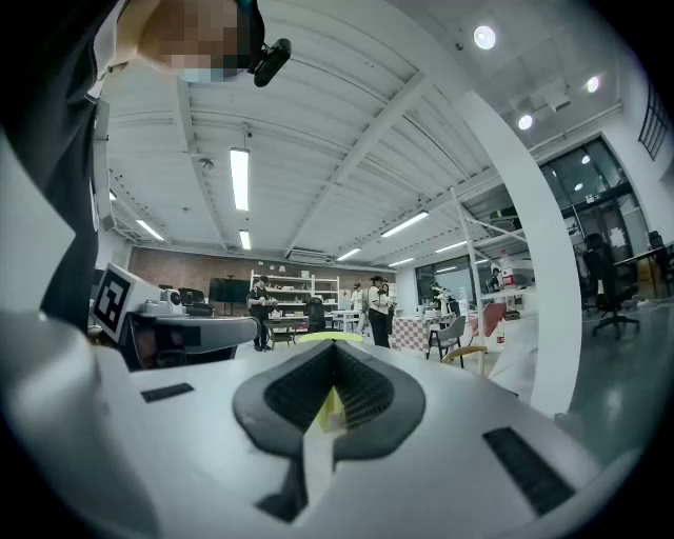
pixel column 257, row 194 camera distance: 2.5 m
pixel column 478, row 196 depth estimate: 1.1 m
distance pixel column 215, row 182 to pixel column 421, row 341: 3.9 m
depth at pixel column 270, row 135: 1.5 m
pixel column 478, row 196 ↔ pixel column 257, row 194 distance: 3.1 m
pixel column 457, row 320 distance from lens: 1.6 m
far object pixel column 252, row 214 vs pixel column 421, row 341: Pixel column 252, row 214
